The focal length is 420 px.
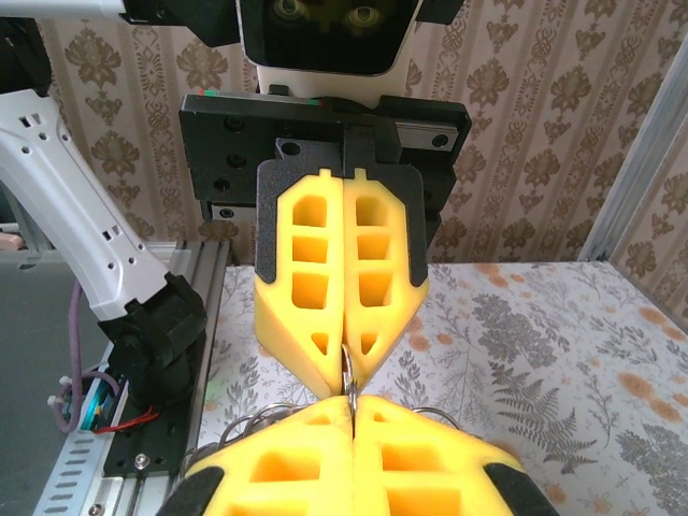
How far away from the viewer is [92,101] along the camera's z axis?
588 millimetres

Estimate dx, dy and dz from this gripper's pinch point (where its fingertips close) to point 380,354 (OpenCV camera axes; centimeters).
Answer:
(0.8, -0.9, 2.3)

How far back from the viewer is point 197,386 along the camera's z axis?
0.487 m

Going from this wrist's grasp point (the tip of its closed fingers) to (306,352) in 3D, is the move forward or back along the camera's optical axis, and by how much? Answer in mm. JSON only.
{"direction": "forward", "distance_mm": 18}

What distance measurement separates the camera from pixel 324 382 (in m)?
0.112

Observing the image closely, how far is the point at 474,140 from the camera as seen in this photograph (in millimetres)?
699

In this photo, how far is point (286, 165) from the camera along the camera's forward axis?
0.425 ft

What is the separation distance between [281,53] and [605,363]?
0.625 metres

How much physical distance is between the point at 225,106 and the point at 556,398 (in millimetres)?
537

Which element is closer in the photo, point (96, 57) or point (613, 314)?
point (96, 57)

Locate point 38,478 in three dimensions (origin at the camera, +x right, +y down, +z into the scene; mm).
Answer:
(-292, 209, 393)

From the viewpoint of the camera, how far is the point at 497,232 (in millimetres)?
816

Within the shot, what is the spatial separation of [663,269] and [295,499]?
877mm

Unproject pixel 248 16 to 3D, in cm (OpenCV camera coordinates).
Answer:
(-2.6, -6.5, 11.2)

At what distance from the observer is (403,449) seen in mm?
72

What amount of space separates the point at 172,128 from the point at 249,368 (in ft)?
1.223

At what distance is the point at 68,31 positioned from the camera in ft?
1.760

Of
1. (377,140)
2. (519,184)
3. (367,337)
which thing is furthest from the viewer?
(519,184)

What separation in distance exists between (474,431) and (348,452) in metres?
0.460

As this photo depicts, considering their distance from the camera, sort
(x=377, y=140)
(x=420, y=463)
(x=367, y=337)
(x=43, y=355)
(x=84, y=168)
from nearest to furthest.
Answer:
1. (x=420, y=463)
2. (x=367, y=337)
3. (x=377, y=140)
4. (x=84, y=168)
5. (x=43, y=355)

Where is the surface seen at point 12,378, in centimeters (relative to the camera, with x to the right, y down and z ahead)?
(-38.7, 14.0, 47.9)

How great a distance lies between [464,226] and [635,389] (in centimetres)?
37.6

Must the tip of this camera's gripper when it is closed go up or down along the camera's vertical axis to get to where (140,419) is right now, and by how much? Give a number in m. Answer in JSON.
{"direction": "down", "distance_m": 0.133}

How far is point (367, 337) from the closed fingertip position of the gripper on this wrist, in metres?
0.028

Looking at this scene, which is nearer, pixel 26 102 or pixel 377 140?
pixel 377 140

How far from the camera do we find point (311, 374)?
0.116 metres

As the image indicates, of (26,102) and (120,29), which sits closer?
(26,102)
